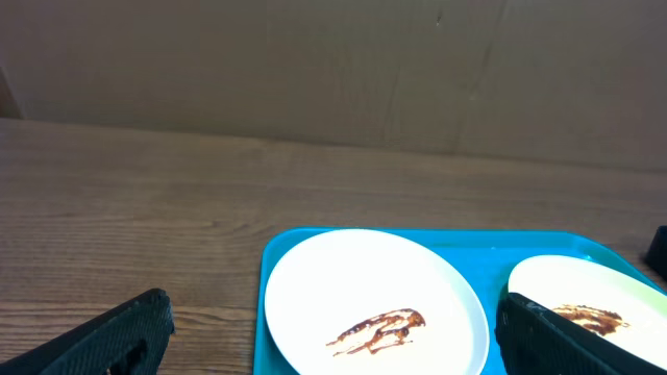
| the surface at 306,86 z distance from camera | 56.5 cm |
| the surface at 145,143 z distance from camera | 53.5 cm |
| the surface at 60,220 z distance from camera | 35.6 cm |
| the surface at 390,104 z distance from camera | 58.9 cm |
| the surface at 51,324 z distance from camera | 25.5 cm |
